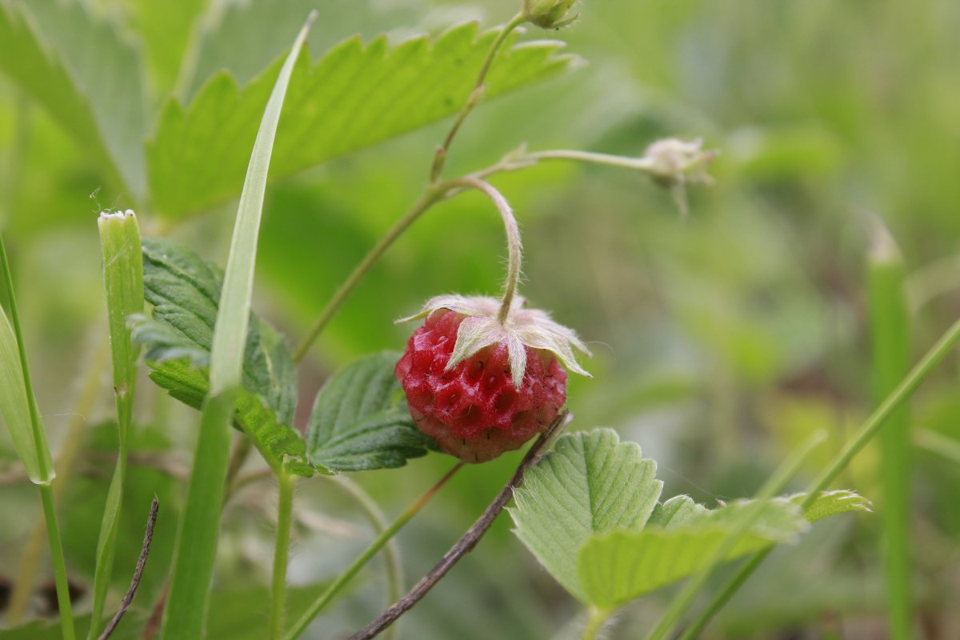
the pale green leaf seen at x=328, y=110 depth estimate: 126 mm
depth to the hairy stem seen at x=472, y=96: 111 mm
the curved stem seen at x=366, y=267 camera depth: 116 mm
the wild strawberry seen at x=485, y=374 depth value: 106 mm
